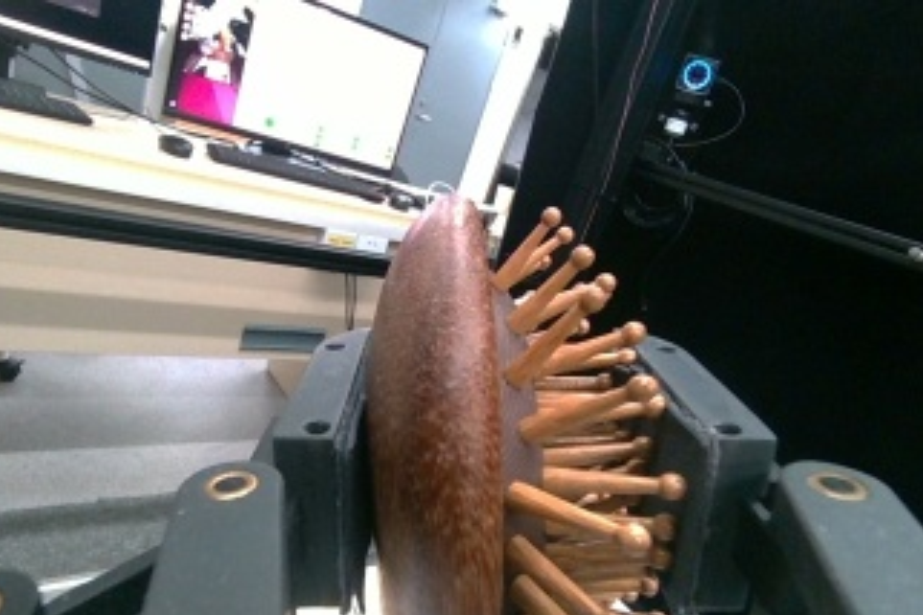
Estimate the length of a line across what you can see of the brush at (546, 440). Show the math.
True span ~ 4.2 cm
Edges: (369, 444), (651, 439)
Span in pixels = sqrt((651 - 369)**2 + (444 - 439)**2) = 282 px
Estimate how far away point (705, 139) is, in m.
1.34
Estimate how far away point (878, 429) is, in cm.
106.6
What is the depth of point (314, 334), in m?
1.57
